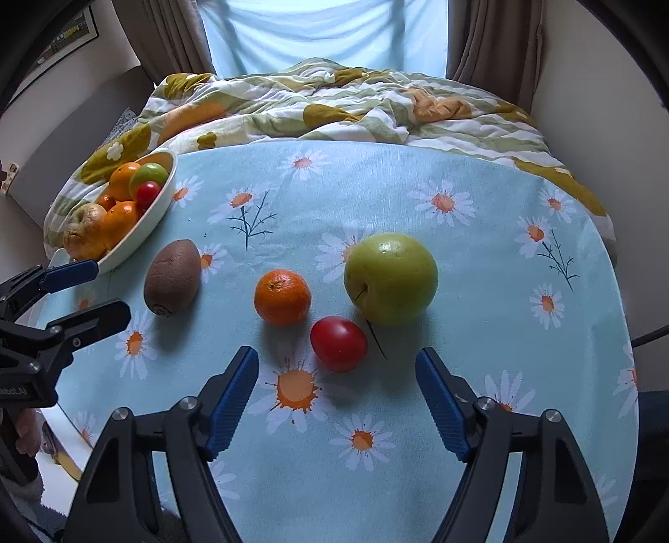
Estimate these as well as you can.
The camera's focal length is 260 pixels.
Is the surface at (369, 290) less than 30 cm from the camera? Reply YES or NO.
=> YES
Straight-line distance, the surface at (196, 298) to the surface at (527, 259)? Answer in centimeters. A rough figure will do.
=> approx. 28 cm
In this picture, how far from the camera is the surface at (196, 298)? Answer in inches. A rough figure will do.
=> approx. 7 in
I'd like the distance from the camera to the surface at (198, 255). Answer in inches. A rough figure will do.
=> approx. 7 in
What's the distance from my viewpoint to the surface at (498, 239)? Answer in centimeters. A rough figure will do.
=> approx. 18 cm
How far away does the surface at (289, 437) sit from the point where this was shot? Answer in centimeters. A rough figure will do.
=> approx. 13 cm
